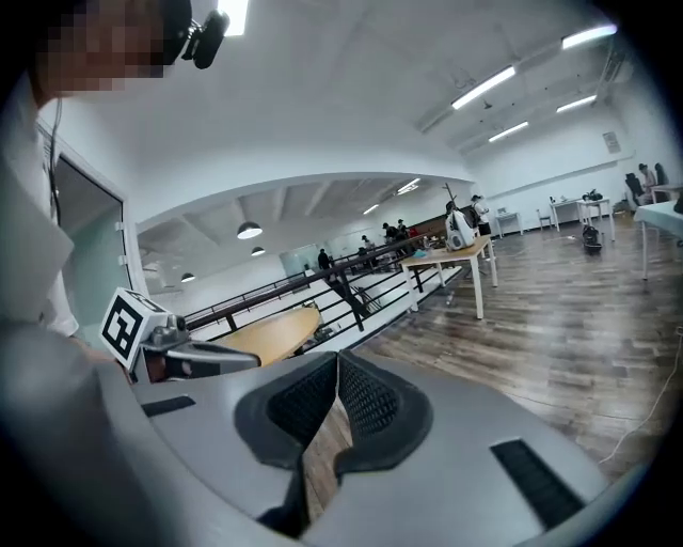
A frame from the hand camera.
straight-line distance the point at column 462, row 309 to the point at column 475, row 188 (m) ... 5.0
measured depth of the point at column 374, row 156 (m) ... 2.3
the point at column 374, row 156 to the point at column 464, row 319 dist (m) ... 2.7
